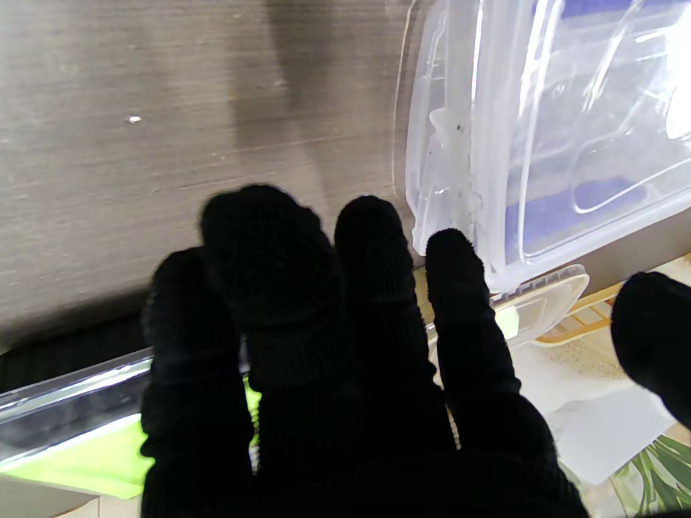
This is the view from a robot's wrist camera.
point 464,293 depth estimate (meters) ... 0.11
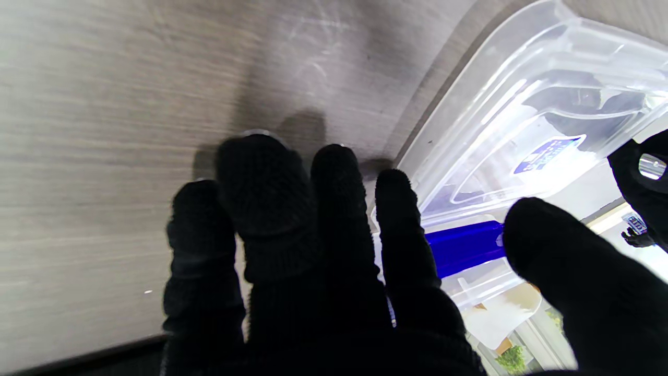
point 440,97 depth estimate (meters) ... 0.12
